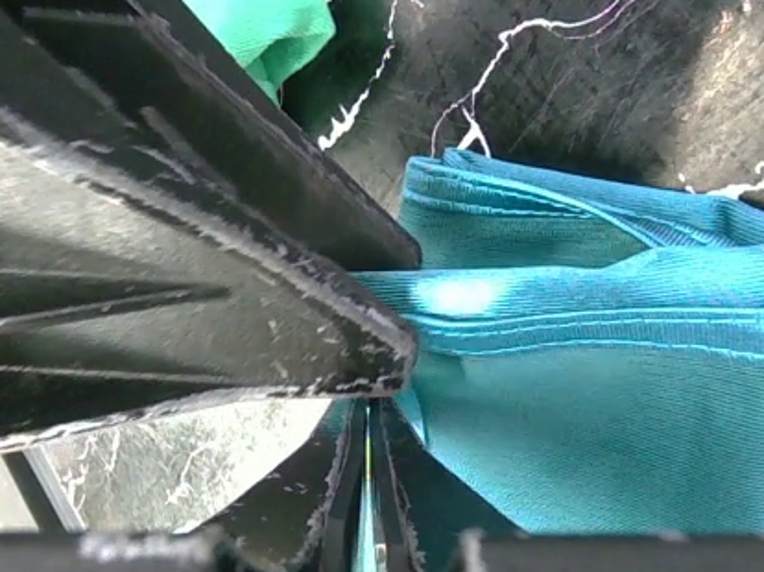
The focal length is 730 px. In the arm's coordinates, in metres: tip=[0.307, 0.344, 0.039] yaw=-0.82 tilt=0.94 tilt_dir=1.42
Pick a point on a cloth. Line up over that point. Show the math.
Cloth: at (633, 349)
Going straight down, the gripper lands at: (439, 377)
Gap right in the image ≈ 0.052 m
Gap up in the image ≈ 0.018 m
Image right, in the arm's axes = (cos(yaw), sin(yaw)) = (cos(-0.82), sin(-0.82)) = (0.682, -0.731)
Image up, in the arm's axes = (-sin(yaw), cos(yaw)) = (0.731, 0.682)
Move = gap right × image right + gap up × image up = 0.052 × (0.682, -0.731) + 0.018 × (0.731, 0.682) = (0.049, -0.026) m
New position = tip + move = (0.307, 0.344) + (0.049, -0.026) = (0.356, 0.318) m
Length of the move = √(0.049² + (-0.026)²) = 0.055 m
Lined up before the move (within 0.02 m)? 0.055 ≥ 0.02, so no
